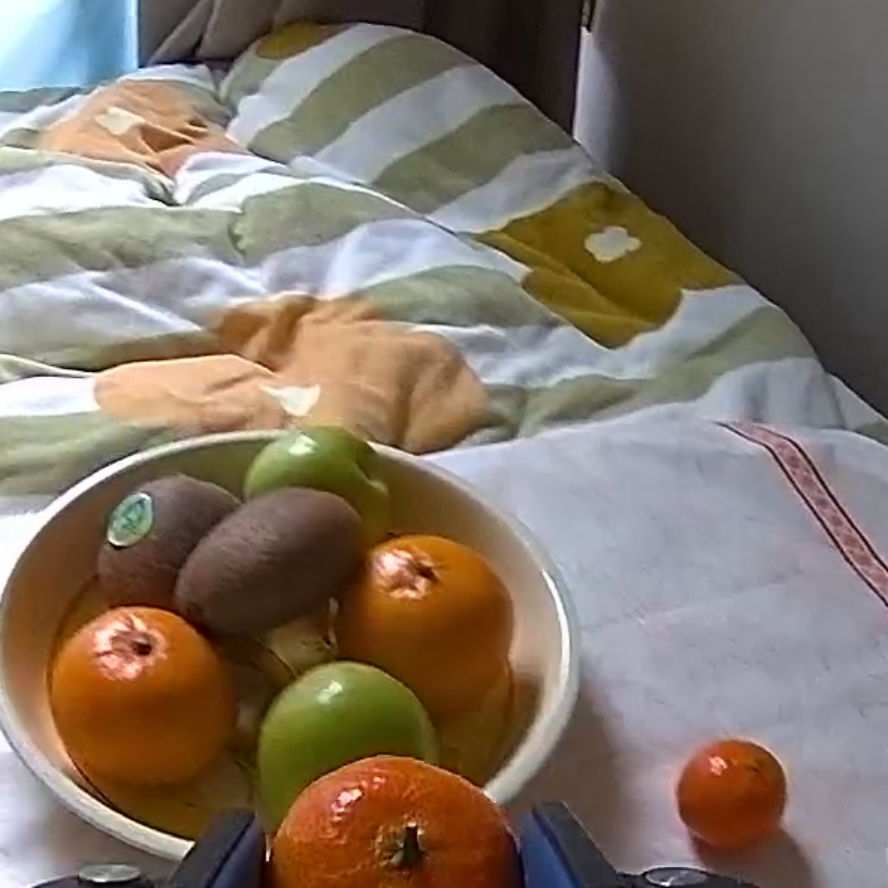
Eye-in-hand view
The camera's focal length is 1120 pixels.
1. Turn this photo 90° to the right: does the small mandarin located at [731, 794] end up above or below the large mandarin located at [395, 887]?
Below
2. If the small mandarin located at [731, 794] and the large mandarin located at [395, 887] traded places, would the small mandarin located at [731, 794] end up to the right or left of the large mandarin located at [395, 887]?
Left
3. If a second camera were placed far out along the first camera's view direction, facing back at it, which object would it see as closer, the small mandarin located at [731, 794] or the large mandarin located at [395, 887]?
The small mandarin
